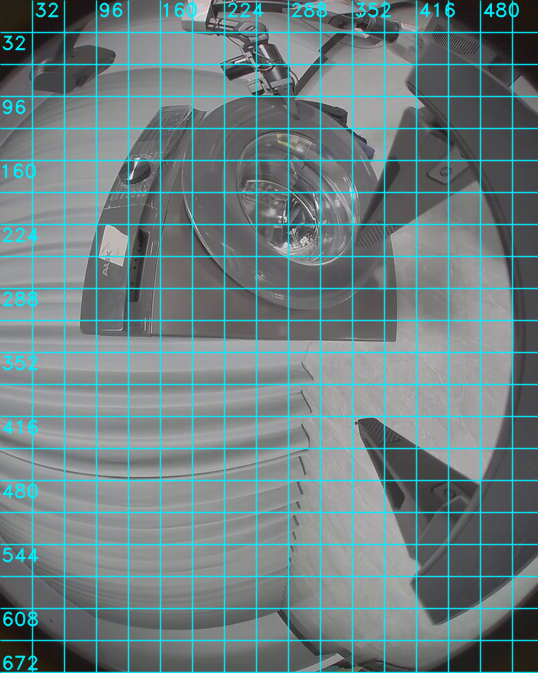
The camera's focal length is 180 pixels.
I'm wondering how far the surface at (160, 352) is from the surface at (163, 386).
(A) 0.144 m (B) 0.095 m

A

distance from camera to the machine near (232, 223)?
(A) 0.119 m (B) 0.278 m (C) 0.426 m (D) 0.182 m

B

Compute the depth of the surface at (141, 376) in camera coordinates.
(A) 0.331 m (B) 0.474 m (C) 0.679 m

C

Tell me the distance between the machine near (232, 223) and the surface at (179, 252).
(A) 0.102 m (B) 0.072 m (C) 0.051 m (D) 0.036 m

A

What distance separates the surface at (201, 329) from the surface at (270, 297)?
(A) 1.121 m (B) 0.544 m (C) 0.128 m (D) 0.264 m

C

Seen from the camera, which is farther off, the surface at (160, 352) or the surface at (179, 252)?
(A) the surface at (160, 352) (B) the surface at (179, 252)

A

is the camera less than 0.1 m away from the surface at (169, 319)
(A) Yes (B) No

B

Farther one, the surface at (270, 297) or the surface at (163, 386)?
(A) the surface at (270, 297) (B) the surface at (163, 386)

B

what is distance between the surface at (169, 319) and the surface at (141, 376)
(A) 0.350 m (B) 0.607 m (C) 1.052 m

B

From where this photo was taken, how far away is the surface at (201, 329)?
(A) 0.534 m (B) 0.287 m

B

